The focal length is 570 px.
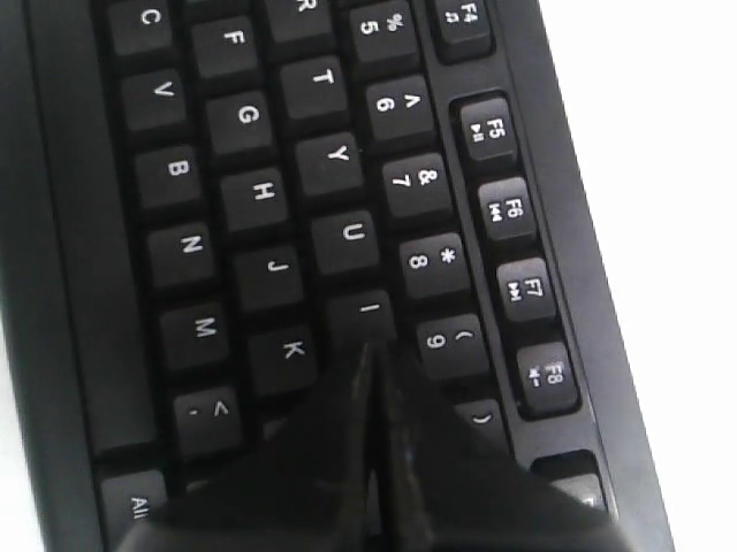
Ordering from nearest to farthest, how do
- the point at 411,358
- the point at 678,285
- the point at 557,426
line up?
the point at 411,358 → the point at 557,426 → the point at 678,285

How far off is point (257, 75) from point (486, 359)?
0.085 m

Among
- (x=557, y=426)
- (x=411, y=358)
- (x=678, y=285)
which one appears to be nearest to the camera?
(x=411, y=358)

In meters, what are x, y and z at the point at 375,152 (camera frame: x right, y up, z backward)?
(0.002, 0.024, -0.134)

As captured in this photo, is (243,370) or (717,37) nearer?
(243,370)

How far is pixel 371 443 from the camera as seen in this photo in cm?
10.0

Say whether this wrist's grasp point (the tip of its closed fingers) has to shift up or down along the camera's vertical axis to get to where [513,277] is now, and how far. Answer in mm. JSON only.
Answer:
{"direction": "up", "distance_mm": 28}

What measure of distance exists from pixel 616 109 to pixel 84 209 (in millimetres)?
136

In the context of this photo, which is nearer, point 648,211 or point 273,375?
point 273,375

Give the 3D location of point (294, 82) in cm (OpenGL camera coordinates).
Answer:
(-1.7, 4.0, -13.4)

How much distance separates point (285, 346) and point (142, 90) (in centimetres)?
7.0

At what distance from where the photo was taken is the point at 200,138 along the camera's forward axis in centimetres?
13.6

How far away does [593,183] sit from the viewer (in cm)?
14.9

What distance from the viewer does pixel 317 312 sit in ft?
0.427

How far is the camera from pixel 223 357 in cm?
12.9

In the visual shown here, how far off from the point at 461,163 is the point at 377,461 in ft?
0.226

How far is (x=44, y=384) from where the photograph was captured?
0.134m

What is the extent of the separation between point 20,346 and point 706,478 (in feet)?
0.566

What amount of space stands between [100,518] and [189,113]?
95 millimetres

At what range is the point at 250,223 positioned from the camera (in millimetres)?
132

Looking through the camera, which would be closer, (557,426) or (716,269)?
(557,426)

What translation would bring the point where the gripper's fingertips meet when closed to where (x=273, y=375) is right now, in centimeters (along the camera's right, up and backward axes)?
(-2.3, 0.6, -0.8)

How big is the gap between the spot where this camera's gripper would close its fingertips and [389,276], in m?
0.030

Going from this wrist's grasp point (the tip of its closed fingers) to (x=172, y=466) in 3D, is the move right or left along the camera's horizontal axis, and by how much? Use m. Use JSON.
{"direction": "left", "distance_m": 0.045}

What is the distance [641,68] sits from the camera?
0.497 feet

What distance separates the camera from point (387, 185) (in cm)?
13.1

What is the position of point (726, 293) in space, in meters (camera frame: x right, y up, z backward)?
(0.092, -0.011, -0.147)
